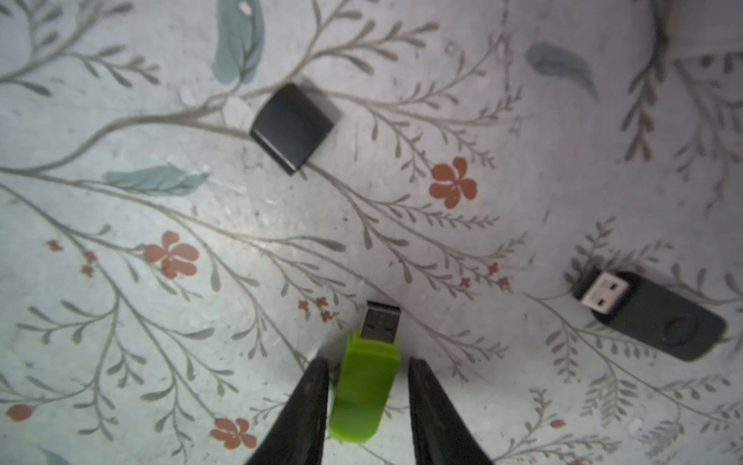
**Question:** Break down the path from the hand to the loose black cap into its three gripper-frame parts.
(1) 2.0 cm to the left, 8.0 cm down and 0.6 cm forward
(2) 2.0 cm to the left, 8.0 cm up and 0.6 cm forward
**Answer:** 2

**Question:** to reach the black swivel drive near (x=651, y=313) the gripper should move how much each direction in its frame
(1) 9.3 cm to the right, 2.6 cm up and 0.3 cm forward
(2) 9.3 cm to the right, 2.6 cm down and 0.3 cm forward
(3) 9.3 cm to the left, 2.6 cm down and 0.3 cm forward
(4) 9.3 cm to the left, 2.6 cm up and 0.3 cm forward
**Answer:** 1

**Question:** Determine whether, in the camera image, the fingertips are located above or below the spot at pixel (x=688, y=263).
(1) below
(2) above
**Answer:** 1

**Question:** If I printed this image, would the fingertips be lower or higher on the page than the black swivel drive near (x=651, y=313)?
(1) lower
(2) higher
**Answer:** 1

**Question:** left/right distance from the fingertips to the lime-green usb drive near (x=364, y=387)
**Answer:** 0.2 cm to the left.

